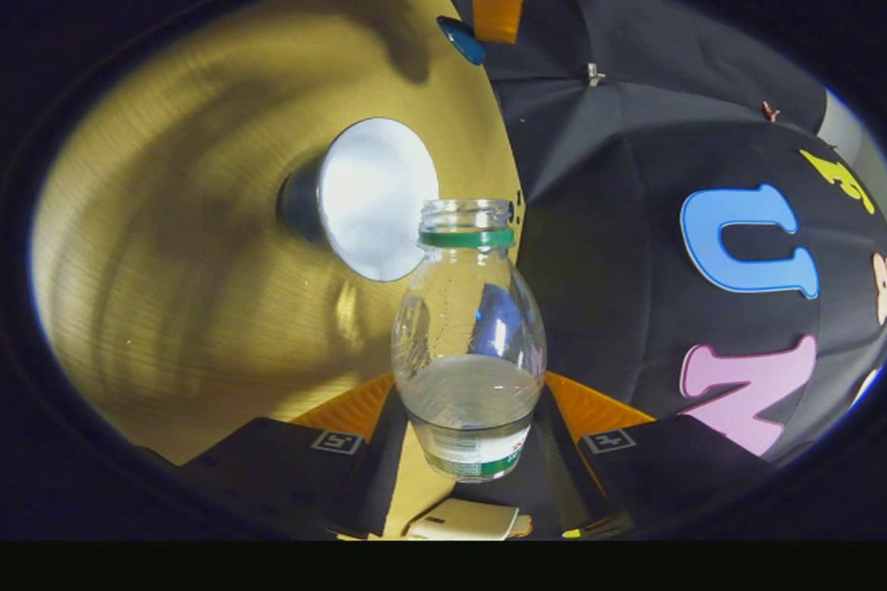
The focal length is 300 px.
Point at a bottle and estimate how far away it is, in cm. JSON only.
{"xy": [470, 335], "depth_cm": 9.8}
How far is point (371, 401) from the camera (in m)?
0.11
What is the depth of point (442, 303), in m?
0.10
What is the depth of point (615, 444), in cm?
6.9
